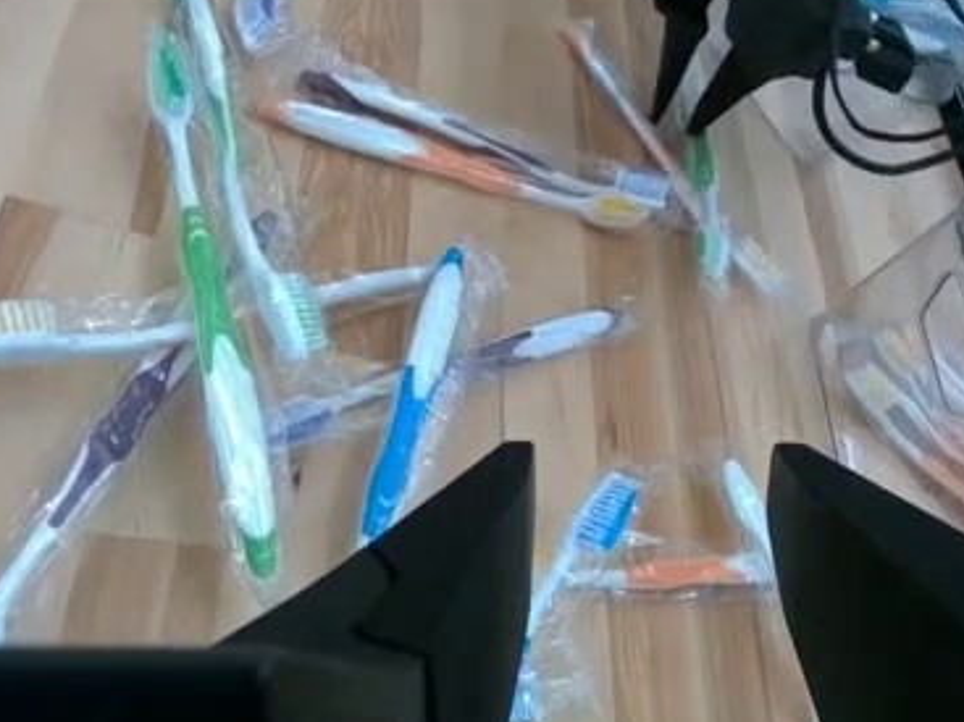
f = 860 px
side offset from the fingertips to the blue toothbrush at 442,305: 5.7 cm left
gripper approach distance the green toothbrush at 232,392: 12.8 cm
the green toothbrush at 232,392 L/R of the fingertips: left
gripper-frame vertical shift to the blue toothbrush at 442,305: 4.3 cm down
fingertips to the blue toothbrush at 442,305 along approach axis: 19.4 cm
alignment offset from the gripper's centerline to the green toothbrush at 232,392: 10.9 cm left; 4.7 cm down
